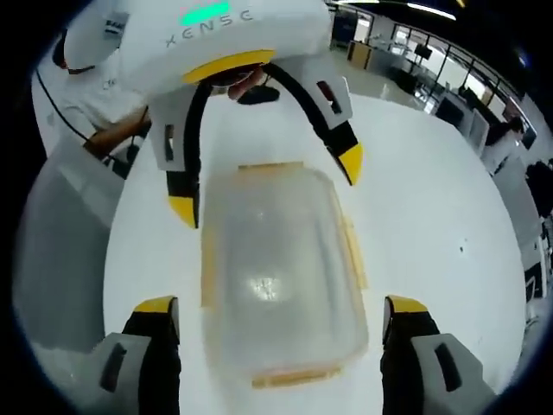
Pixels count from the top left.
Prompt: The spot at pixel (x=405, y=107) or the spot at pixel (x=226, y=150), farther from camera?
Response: spot at pixel (x=405, y=107)

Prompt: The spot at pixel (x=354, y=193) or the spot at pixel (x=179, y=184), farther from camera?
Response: spot at pixel (x=354, y=193)

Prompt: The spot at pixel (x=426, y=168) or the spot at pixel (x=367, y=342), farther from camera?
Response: spot at pixel (x=426, y=168)

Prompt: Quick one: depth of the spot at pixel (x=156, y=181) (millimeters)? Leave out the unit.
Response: 251

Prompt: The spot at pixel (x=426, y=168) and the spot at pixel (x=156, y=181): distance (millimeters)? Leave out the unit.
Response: 532

